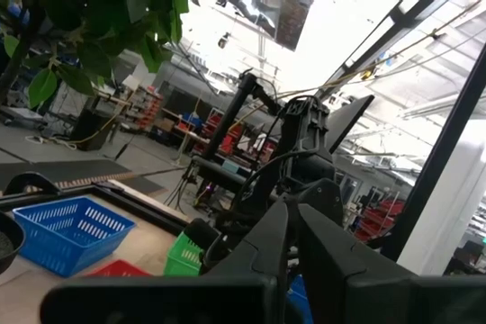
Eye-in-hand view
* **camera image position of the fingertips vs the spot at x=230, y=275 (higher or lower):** higher
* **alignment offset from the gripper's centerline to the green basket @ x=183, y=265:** left 151 mm, down 269 mm
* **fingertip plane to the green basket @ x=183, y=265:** 304 mm
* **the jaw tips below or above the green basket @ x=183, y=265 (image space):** above
